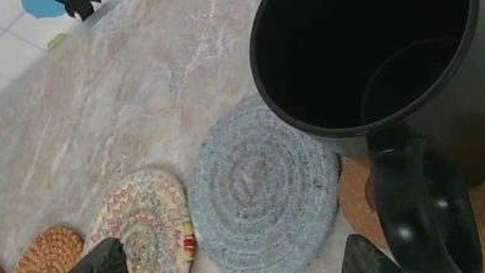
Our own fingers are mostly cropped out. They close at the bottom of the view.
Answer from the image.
- Fingertips: closer than 20 centimeters to the cork coaster at pixel (54,251)? Reply YES or NO.
- NO
- If you want to line up with the black cup, is it a left or a right move?
- Right, no doubt.
- What depth would a depth sensor at the camera report for the black cup?
- Somewhere near 23.8 centimeters.
